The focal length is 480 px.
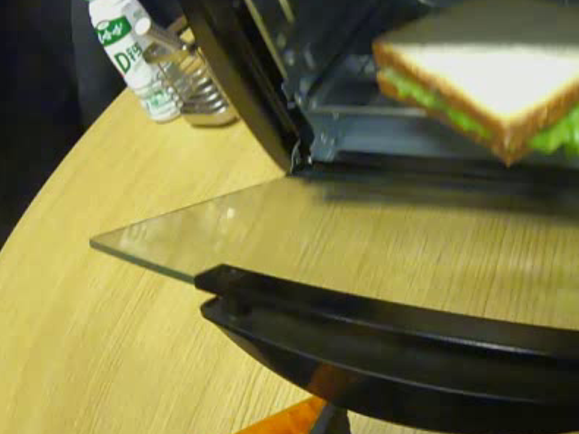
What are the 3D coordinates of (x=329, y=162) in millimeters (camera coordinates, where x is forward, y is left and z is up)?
(295, -24, 39)

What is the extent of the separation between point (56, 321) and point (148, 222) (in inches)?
5.21

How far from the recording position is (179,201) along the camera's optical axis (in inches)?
15.51

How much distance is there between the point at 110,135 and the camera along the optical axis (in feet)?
1.728

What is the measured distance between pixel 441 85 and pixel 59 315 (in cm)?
36.4

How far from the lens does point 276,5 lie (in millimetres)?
243

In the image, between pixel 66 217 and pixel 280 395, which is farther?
pixel 66 217

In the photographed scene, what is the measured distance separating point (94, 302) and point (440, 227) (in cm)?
27.7

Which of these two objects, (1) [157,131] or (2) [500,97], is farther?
(1) [157,131]

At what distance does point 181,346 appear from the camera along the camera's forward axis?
0.977ft

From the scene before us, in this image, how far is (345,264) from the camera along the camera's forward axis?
285 mm

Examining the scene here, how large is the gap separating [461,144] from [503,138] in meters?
0.082

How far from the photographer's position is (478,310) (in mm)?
230

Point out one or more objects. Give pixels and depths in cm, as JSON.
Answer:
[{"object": "door", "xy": [484, 279], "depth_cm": 23.7}, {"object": "sandwich", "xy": [513, 74], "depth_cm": 17.8}]

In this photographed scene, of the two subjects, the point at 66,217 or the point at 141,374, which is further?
the point at 66,217

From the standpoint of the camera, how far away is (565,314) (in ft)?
0.674

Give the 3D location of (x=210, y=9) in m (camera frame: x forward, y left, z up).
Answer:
(0.218, 0.047, 0.114)

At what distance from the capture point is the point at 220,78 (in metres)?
0.261
